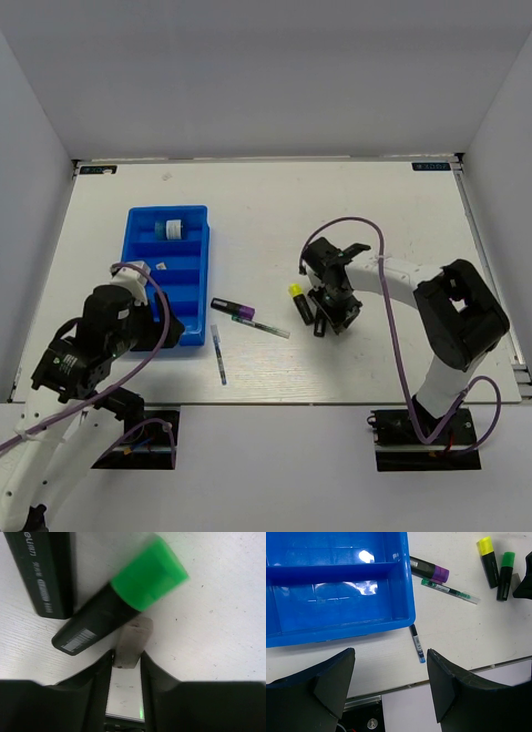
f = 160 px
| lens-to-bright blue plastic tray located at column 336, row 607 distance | 11 inches. |
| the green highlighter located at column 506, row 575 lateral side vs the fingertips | Right. |
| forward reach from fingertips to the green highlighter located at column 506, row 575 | 10 inches. |
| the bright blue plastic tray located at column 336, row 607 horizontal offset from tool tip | Left by 4 inches. |
